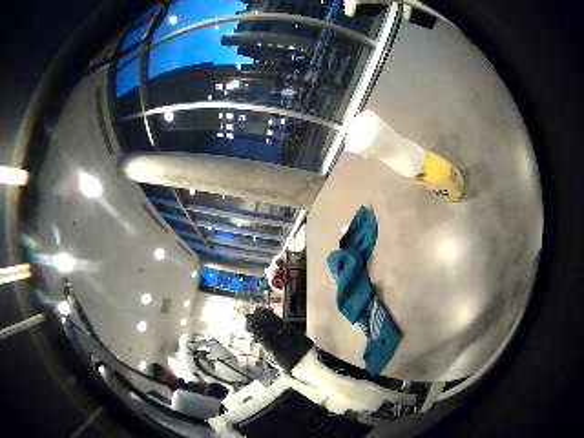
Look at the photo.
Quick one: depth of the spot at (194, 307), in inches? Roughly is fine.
170in

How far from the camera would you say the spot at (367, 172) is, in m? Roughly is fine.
0.47m

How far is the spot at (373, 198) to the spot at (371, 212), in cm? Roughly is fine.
5cm

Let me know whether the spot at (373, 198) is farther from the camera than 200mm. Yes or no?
Yes

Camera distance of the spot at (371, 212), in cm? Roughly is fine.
42cm

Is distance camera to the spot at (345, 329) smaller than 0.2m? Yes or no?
No

